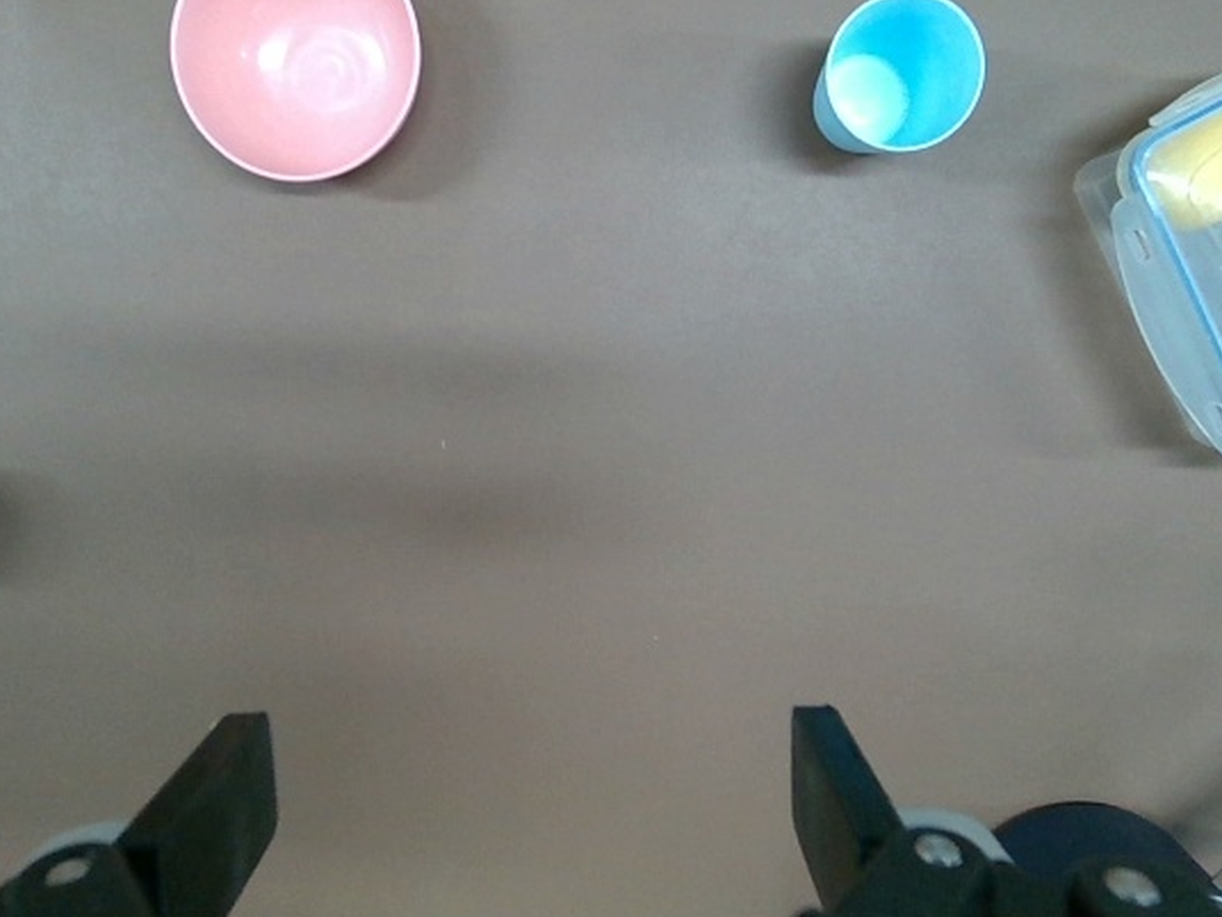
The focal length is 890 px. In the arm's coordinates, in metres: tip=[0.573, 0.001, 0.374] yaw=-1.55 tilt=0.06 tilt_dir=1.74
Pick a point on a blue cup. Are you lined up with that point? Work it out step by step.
Blue cup: pixel (899, 85)
Spot straight below the gripper: (608, 419)
Error right in the image: about 0.166 m
Error up in the image: about 0.191 m
Image right, in the arm's axes = (cos(yaw), sin(yaw)) = (cos(-1.55), sin(-1.55)) = (0.021, -1.000)
Image up, in the arm's axes = (-sin(yaw), cos(yaw)) = (1.000, 0.021)
Move = error right * image right + error up * image up = 0.166 * (0.021, -1.000) + 0.191 * (1.000, 0.021) = (0.194, -0.162) m
Goal = tip + move = (0.573, 0.001) + (0.194, -0.162) = (0.767, -0.161) m
Length of the move = sqrt(0.194^2 + (-0.162)^2) = 0.253 m
Lined up (within 0.02 m)? 0.253 >= 0.02, so no
